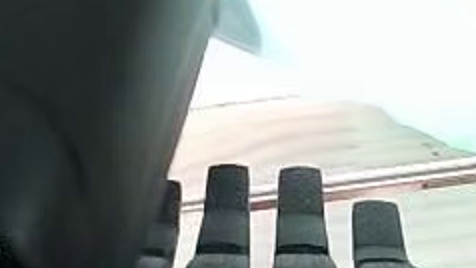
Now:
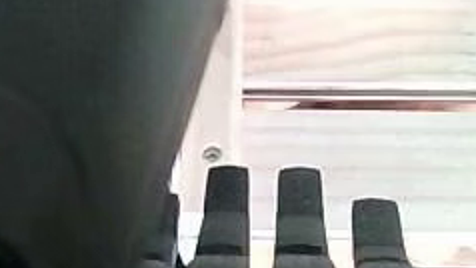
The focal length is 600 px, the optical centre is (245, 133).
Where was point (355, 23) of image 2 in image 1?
[253, 132]
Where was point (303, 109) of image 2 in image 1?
hidden
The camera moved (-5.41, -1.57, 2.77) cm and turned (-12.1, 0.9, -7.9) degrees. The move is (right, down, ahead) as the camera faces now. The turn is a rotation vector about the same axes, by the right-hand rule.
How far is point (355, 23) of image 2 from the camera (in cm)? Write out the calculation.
In image 1: (253, 132)
Lens distortion: small
Without the rotation = (253, 132) rotated by (12.1, -0.9, 7.9) degrees = (253, 4)
Shift in x = 253 − 355 = -102 px
Pixels from centre = 253 − 245 = 8 px
Depth = (focal length × move right − pixels from centre × move ahead) / shift = (600 × (-5.41) − 8 × 2.77) / (-102) = (-3246 − 22.16) / (-102) = -3268.16 / (-102) = 32.0 cm
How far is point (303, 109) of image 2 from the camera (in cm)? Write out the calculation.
In image 1: hidden, so can't triangulate
Estimated depth ≈ 29.9 cm
